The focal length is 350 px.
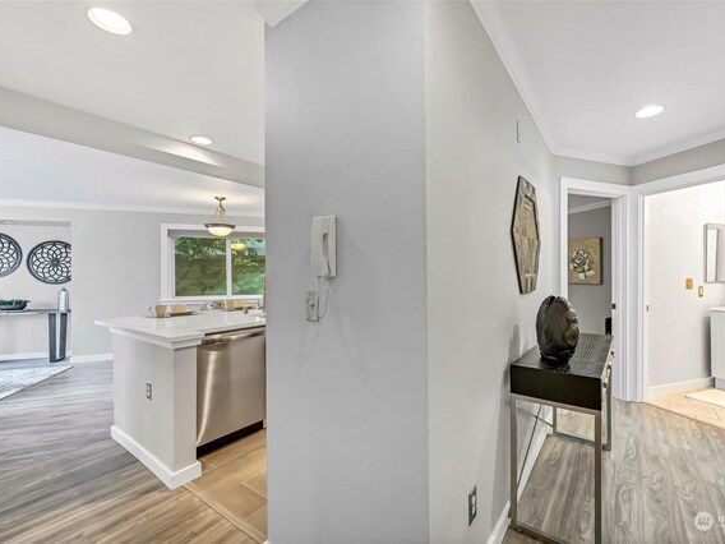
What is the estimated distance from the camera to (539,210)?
249 cm

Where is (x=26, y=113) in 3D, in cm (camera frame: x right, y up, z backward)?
(-206, 98, -227)

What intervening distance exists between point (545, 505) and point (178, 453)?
7.20 feet

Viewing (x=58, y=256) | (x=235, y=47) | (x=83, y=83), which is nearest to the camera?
(x=235, y=47)

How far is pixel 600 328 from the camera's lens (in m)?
3.94

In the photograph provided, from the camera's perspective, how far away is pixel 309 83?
4.39 feet

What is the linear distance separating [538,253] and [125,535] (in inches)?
113

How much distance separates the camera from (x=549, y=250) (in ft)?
9.13

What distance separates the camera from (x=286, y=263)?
1.44 meters

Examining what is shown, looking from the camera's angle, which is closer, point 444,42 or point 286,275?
point 444,42

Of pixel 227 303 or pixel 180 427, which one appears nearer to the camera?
pixel 180 427

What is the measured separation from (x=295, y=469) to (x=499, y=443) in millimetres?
988

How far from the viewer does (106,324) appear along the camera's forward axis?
2.81 metres

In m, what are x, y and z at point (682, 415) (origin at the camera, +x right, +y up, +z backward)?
(2.85, -1.28, -2.98)

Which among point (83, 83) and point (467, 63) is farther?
point (83, 83)

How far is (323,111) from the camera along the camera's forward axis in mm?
1294

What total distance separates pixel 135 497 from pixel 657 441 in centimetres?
359

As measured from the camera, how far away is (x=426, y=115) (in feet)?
3.48

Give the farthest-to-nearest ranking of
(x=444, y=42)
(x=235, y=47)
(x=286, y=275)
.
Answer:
(x=235, y=47), (x=286, y=275), (x=444, y=42)

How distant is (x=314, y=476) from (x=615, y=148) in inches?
137

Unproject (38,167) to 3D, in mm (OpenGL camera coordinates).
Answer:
(-3320, 1072, -3806)

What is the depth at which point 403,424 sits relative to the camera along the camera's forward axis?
43.4 inches

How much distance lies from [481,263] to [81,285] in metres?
6.23
